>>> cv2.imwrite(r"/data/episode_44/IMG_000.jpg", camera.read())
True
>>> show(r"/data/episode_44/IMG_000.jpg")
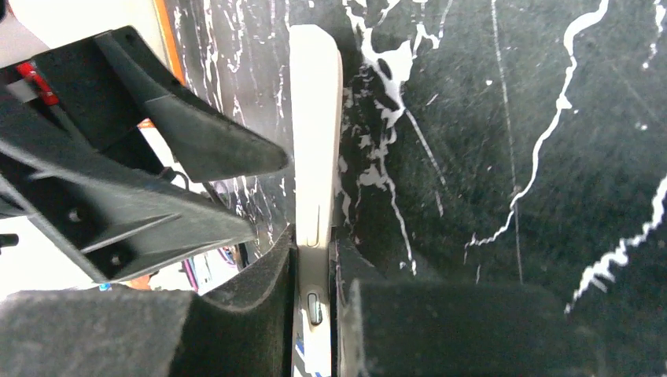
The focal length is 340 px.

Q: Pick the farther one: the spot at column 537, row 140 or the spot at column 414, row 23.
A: the spot at column 414, row 23
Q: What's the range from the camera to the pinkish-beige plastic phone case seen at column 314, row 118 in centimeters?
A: 9.9 cm
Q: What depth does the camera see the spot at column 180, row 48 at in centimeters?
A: 39.9 cm
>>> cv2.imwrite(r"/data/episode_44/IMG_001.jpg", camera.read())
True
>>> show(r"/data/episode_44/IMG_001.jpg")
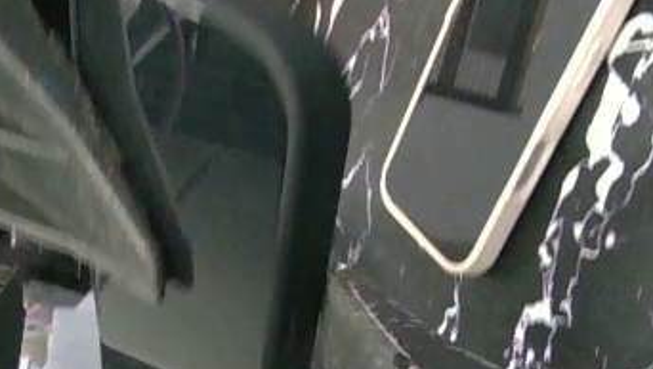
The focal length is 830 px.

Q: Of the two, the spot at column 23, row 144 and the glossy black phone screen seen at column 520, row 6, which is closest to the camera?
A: the spot at column 23, row 144
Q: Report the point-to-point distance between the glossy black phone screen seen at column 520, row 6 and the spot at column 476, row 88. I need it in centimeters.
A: 3.5 cm
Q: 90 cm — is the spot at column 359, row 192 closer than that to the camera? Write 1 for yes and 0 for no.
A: 1
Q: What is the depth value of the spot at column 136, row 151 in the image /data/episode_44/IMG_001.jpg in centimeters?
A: 17.0 cm
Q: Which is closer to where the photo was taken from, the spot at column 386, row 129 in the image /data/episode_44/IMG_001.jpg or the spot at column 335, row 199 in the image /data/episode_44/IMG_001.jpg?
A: the spot at column 335, row 199 in the image /data/episode_44/IMG_001.jpg
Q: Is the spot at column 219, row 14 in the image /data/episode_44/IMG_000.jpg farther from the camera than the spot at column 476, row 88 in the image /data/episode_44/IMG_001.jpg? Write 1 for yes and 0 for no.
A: 0
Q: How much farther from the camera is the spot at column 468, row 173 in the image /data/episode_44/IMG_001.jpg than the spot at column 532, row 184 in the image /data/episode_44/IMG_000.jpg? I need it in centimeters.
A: 23.9 cm
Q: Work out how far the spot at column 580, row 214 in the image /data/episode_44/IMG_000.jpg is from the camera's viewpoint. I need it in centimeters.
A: 8.7 cm
